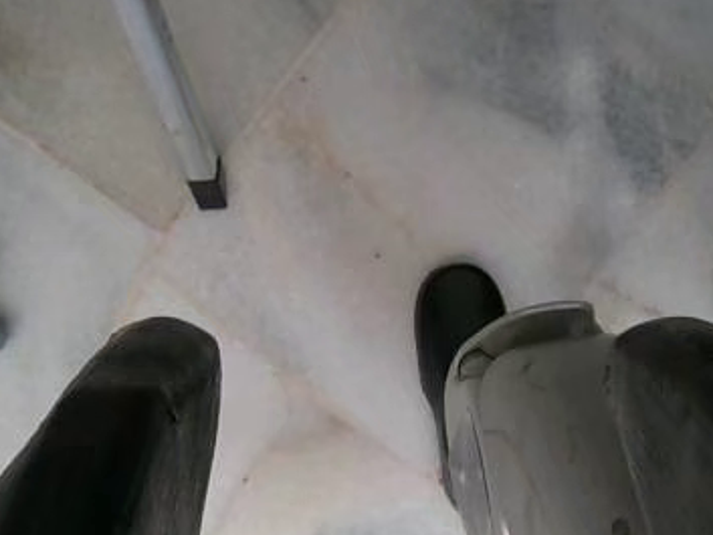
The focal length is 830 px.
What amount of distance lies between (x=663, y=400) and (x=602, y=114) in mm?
556

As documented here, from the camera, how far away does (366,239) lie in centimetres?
61.8

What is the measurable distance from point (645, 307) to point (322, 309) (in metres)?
0.25

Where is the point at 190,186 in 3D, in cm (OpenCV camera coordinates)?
(-11.9, -5.8, 59.4)

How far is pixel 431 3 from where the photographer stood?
1.980 feet

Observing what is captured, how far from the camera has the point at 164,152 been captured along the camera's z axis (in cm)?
61.8

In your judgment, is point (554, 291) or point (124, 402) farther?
point (554, 291)

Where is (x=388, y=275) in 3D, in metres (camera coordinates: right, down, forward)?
(0.026, 0.007, 0.620)

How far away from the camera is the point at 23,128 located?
2.039ft

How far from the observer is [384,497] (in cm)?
63.2

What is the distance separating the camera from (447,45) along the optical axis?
1.986ft

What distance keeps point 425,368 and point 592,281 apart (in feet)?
0.47

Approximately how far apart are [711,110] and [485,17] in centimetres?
18.0

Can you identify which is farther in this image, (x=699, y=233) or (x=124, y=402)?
(x=699, y=233)

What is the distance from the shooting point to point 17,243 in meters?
0.63

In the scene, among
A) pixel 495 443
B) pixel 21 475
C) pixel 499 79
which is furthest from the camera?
pixel 499 79

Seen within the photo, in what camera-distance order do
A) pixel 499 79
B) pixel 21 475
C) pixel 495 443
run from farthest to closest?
pixel 499 79
pixel 495 443
pixel 21 475

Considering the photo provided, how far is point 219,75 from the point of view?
611 mm

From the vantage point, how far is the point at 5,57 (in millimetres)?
617

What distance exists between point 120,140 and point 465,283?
280mm

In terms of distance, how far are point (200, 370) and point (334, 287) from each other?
535 mm

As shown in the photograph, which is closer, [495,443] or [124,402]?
[124,402]

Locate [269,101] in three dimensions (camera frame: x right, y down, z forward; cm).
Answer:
(-6.4, -12.2, 61.2)
